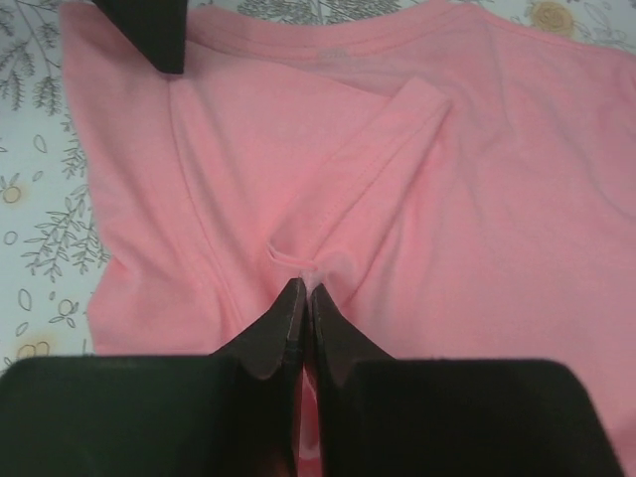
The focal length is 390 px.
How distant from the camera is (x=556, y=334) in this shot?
17.8cm

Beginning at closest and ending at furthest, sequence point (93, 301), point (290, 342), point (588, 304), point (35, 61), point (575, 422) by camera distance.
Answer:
point (575, 422) → point (290, 342) → point (93, 301) → point (588, 304) → point (35, 61)

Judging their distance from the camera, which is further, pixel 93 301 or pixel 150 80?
pixel 150 80

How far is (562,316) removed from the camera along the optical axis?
0.592 ft

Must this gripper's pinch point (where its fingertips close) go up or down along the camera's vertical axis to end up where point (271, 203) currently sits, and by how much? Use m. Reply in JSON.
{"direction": "up", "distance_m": 0.037}

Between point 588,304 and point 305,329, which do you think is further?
point 588,304

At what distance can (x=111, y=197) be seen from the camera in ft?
0.575

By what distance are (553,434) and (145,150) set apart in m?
0.194

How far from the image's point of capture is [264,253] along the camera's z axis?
6.97 inches

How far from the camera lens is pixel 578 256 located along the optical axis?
0.189m

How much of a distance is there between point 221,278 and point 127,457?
0.466 feet

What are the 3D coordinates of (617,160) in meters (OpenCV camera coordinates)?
(0.166, -0.044, 0.208)

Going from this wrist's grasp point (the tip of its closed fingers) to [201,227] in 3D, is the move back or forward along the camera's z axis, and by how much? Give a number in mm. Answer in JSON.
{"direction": "forward", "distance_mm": 27}

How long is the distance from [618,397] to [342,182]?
0.512 ft

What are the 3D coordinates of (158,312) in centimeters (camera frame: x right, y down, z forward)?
(-6.3, 2.9, 16.0)

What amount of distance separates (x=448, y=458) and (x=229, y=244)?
6.05 inches

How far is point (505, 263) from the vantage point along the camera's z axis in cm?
18.6

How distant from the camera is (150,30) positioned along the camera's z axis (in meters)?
0.175

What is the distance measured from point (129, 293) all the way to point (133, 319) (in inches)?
0.43

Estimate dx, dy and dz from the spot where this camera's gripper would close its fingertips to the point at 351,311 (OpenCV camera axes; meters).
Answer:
(0.020, 0.013, 0.025)

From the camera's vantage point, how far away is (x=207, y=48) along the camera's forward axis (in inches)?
8.40

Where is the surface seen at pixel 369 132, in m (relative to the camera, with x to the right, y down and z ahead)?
(0.030, -0.056, 0.199)

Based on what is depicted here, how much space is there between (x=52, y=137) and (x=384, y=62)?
7.17 inches

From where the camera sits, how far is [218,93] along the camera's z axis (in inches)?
8.00

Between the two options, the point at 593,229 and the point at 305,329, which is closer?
the point at 305,329

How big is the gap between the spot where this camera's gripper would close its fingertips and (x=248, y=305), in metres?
0.029

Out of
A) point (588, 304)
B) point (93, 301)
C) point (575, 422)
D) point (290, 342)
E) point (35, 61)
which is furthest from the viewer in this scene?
point (35, 61)
